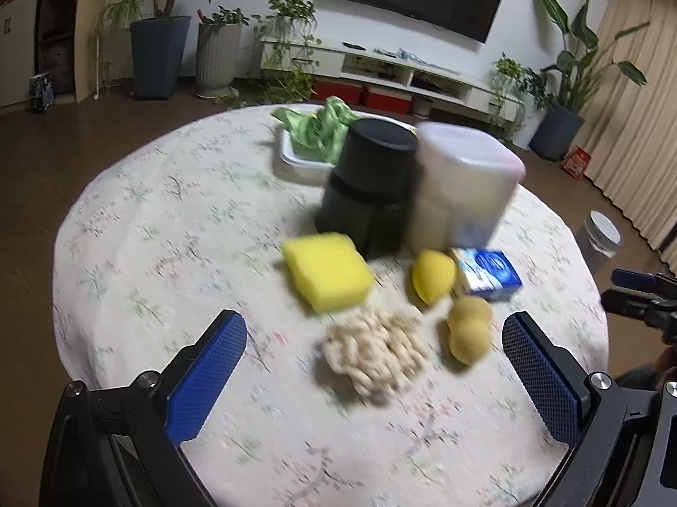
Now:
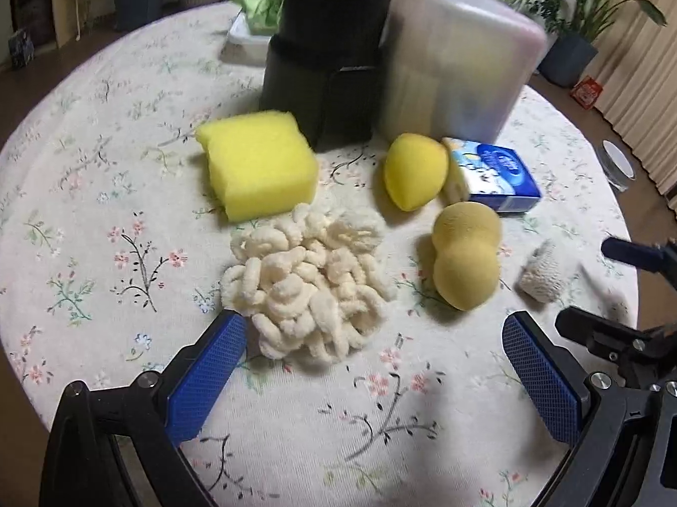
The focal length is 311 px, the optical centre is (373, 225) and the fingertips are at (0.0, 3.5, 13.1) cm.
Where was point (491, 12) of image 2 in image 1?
[486, 161]
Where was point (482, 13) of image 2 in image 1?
[480, 164]
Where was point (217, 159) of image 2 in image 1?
[307, 271]
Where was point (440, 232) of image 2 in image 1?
[452, 316]
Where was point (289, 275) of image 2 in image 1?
[373, 345]
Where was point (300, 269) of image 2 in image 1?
[377, 342]
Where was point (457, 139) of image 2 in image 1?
[461, 249]
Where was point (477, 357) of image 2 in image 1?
[480, 394]
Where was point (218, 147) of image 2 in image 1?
[305, 262]
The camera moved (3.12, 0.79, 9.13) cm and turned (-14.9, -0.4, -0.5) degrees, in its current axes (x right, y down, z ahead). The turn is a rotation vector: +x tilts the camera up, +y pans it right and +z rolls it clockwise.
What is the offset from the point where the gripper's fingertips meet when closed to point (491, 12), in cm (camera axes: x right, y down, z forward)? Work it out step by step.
Match in image 1: (486, 161)
Lens distortion: too large to triangulate
Estimated depth ≈ 14.6 cm
Right of the camera ≈ 7.2 cm
Down from the camera ≈ -13.0 cm
Offset = (right, down, depth) − fingertips = (7.2, -13.0, 14.6) − (0.0, 3.5, 13.1) = (7.2, -16.5, 1.5) cm
Between the fingers? no
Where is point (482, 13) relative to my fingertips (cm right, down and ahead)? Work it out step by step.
Match in image 1: (480, 164)
Lens distortion: too large to triangulate
Estimated depth ≈ 14.3 cm
Right of the camera ≈ 6.4 cm
Down from the camera ≈ -12.5 cm
Offset = (right, down, depth) − fingertips = (6.4, -12.5, 14.3) − (0.0, 3.5, 13.1) = (6.4, -16.0, 1.2) cm
Between the fingers? no
